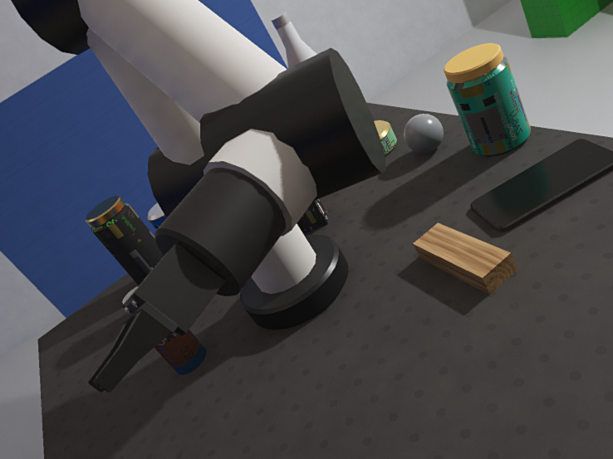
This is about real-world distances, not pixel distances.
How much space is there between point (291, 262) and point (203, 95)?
256 millimetres

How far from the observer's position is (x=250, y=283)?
2.331 ft

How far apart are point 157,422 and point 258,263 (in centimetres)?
33.6

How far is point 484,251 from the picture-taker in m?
0.56

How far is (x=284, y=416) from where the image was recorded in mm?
553

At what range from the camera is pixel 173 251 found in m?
0.37

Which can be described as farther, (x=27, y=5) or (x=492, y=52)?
(x=492, y=52)

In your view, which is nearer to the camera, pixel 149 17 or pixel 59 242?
pixel 149 17

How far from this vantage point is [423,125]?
2.592ft

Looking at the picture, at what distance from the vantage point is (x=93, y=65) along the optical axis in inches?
46.63

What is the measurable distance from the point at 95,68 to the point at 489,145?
0.86 metres

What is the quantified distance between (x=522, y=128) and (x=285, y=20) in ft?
1.53

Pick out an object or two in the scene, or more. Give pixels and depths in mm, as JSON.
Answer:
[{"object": "ball", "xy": [423, 134], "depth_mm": 790}, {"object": "jar", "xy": [487, 100], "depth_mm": 680}, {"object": "block", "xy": [466, 257], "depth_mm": 567}]

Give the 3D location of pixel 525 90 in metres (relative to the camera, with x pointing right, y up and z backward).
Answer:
(1.015, 0.644, -2.591)

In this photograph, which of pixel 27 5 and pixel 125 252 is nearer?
pixel 27 5

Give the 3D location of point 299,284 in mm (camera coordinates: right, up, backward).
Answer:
(-8, -64, -655)

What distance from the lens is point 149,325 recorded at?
33.6 centimetres

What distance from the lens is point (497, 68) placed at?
670 millimetres
